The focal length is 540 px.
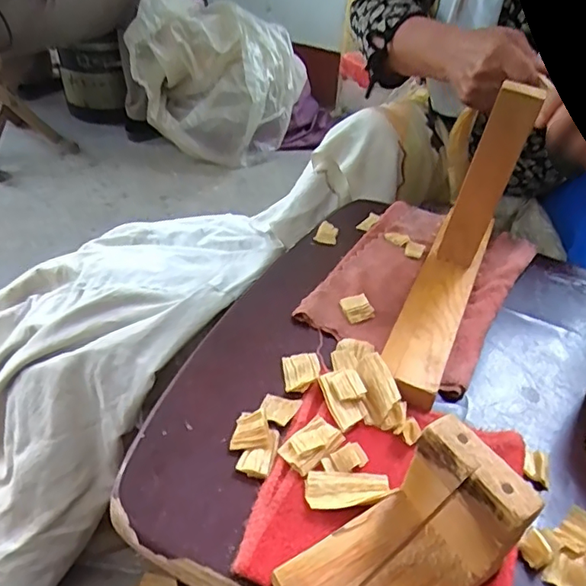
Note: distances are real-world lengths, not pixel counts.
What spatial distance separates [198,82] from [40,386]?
1.27 meters

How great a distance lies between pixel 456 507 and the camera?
0.27 meters

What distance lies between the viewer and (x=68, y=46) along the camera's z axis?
5.247 ft

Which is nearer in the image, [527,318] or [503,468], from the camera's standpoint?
[503,468]

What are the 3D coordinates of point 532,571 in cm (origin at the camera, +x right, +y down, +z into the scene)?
(13.5, 15.7, 30.6)

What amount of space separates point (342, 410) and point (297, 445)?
43 mm

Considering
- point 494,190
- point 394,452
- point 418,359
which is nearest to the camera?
point 394,452

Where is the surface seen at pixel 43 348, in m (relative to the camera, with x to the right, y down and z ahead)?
(-0.301, 0.067, 0.656)

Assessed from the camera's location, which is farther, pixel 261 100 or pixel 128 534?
pixel 261 100

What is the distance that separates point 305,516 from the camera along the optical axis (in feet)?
1.04

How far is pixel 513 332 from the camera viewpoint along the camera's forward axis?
456 mm

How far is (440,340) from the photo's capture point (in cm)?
41.1

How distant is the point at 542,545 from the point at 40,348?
0.57 metres

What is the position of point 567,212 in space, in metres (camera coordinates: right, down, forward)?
(0.361, -0.106, 0.717)

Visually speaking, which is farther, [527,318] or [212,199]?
[212,199]

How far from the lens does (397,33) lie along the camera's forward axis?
71.8 centimetres

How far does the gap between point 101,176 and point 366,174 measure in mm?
1008

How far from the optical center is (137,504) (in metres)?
0.32

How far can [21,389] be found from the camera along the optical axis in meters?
0.65

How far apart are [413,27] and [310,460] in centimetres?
60.6

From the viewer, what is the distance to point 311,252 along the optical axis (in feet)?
1.72

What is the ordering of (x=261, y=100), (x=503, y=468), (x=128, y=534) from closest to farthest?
(x=503, y=468) < (x=128, y=534) < (x=261, y=100)

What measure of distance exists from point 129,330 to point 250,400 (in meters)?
0.30
